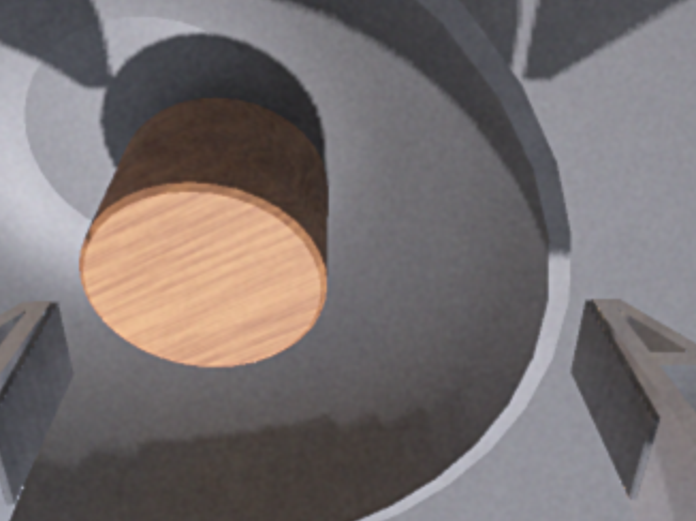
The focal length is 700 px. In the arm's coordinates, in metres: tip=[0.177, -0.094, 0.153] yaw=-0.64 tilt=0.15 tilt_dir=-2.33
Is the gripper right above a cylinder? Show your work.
Cylinder: pixel (212, 235)
Where the gripper would land: (327, 150)
Offset right in the picture ≈ -0.019 m
Offset up in the picture ≈ 0.002 m
Picture right, in the arm's axes = (cos(yaw), sin(yaw)) = (cos(-0.64), sin(-0.64)) = (0.802, -0.597)
Picture up, in the arm's axes = (-sin(yaw), cos(yaw)) = (0.597, 0.802)
Move = offset right × picture right + offset up × picture up = -0.019 × (0.802, -0.597) + 0.002 × (0.597, 0.802) = (-0.014, 0.013) m
Target = tip + move = (0.177, -0.094) + (-0.014, 0.013) = (0.163, -0.081) m
Length of the move = √((-0.014)² + 0.013²) = 0.019 m
Lined up (within 0.02 m)? 0.019 < 0.02, so yes
